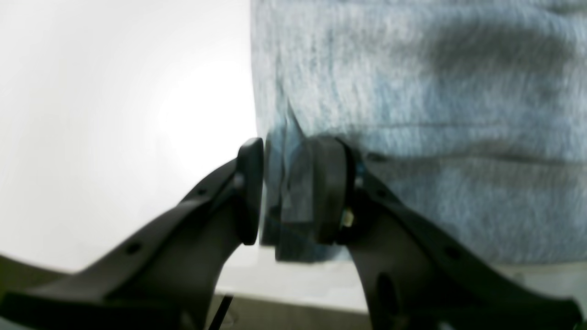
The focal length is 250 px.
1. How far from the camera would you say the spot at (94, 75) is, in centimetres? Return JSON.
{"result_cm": 13.1}
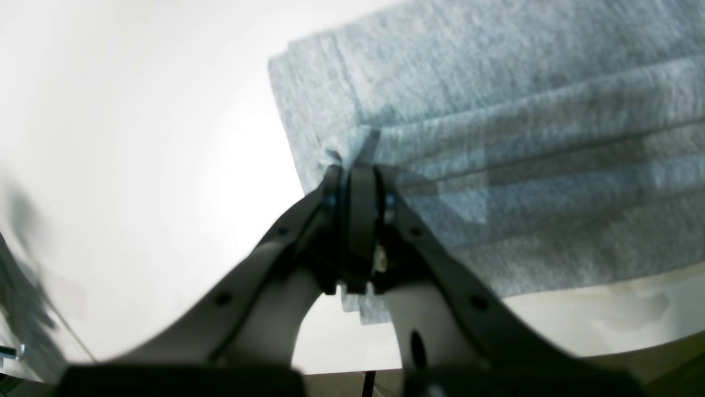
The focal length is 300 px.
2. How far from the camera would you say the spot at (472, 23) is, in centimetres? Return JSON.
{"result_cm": 14.3}
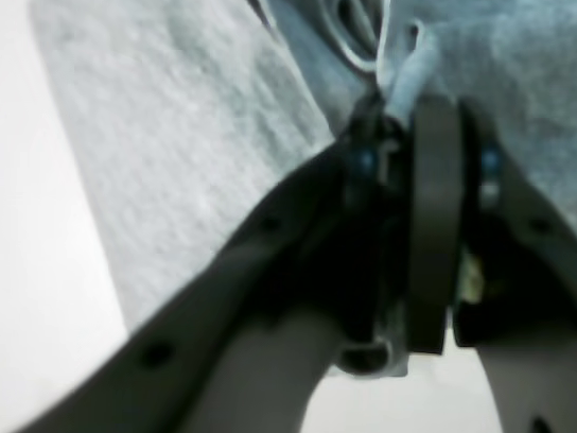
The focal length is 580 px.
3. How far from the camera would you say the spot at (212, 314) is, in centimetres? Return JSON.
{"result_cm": 7.5}
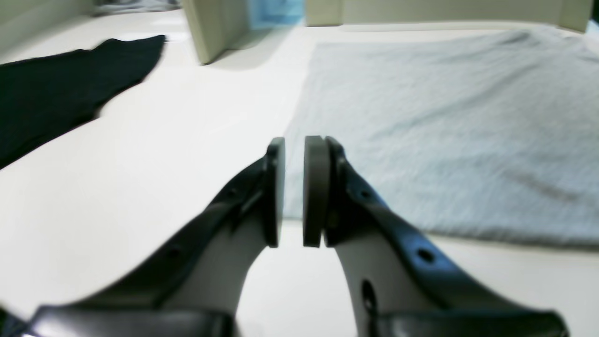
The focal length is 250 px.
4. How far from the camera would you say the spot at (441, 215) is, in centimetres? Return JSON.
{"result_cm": 23.0}
